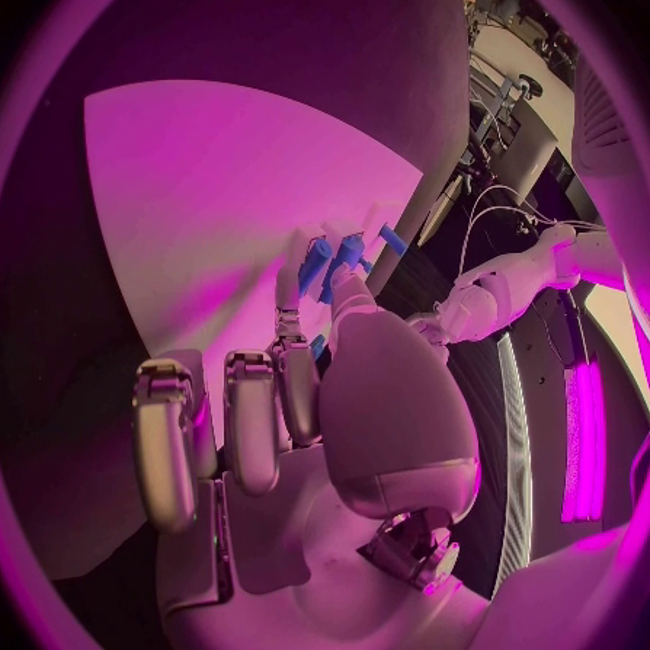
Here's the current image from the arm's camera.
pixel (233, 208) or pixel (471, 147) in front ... Pixel (233, 208)
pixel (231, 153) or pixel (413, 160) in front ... Pixel (231, 153)
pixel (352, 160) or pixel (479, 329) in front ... Pixel (352, 160)
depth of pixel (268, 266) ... 132 millimeters
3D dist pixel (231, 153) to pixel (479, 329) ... 405 millimeters
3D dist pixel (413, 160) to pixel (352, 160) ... 154 millimeters
